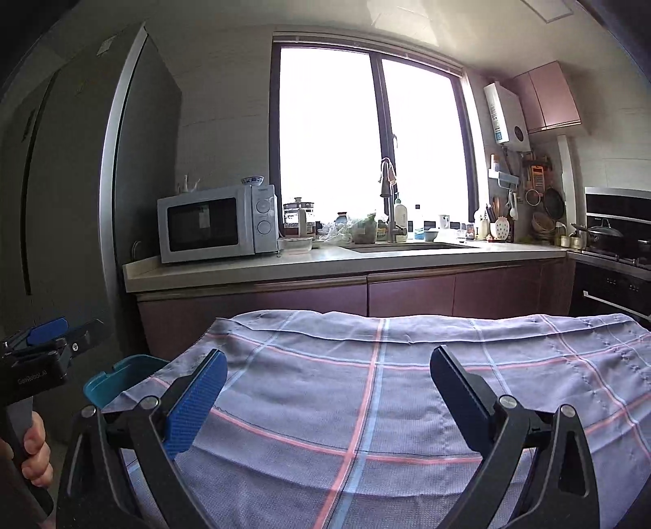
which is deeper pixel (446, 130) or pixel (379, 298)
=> pixel (446, 130)
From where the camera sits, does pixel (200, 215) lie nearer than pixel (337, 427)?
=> no
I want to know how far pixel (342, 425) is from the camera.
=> ~21.2 cm
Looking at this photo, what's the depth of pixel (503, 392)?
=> ~21.6 cm
